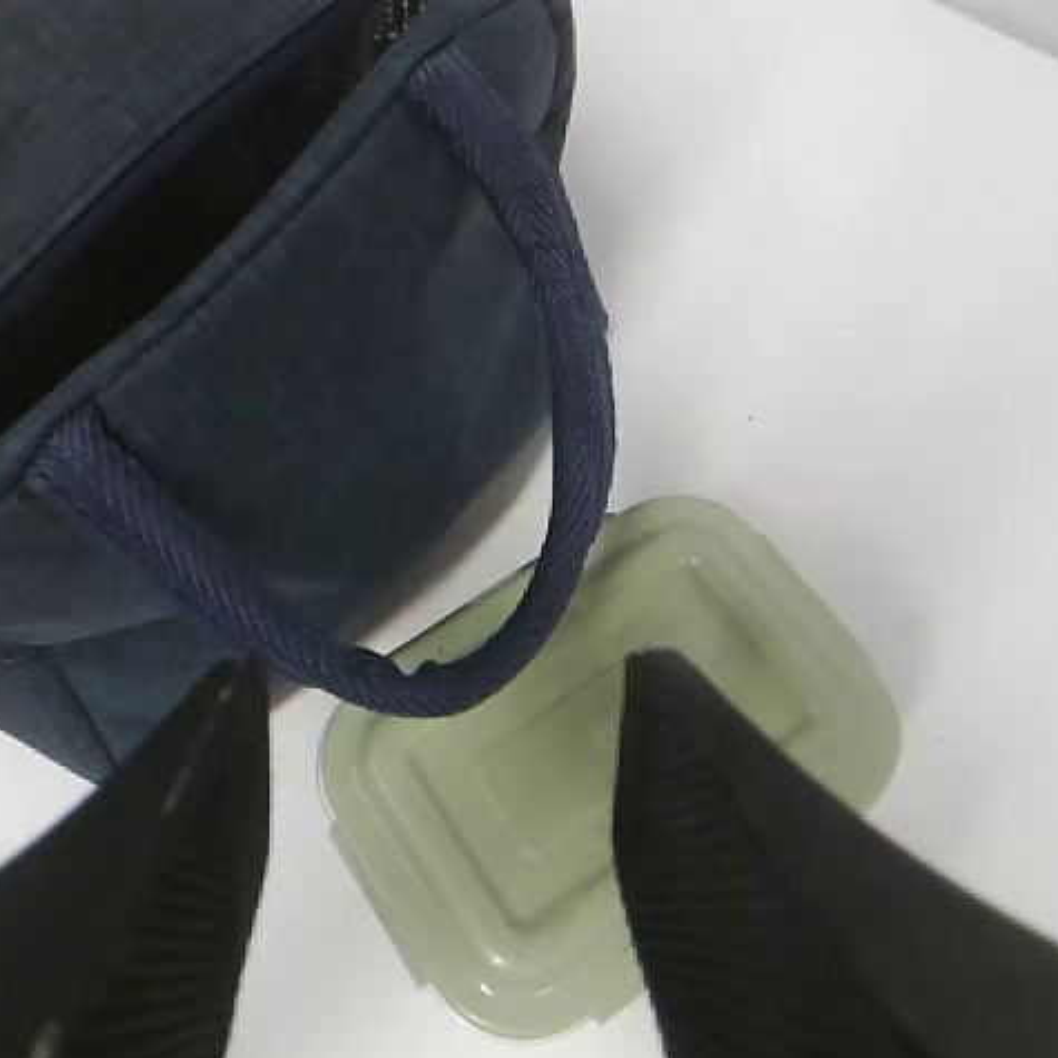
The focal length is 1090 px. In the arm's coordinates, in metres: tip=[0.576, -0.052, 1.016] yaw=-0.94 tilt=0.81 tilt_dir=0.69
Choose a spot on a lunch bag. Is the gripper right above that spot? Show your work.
Lunch bag: pixel (165, 366)
Where the gripper would land: (472, 842)
Error right in the image ≈ -0.058 m
Error up in the image ≈ 0.087 m
Image right, in the arm's axes = (cos(yaw), sin(yaw)) = (cos(-0.94), sin(-0.94)) = (0.590, -0.808)
Image up, in the arm's axes = (-sin(yaw), cos(yaw)) = (0.808, 0.590)
Move = error right × image right + error up × image up = -0.058 × (0.590, -0.808) + 0.087 × (0.808, 0.590) = (0.036, 0.098) m
New position = tip + move = (0.576, -0.052) + (0.036, 0.098) = (0.612, 0.046) m
Distance to move = √(0.036² + 0.098²) = 0.104 m
Lined up (within 0.02 m)? 0.104 ≥ 0.02, so no
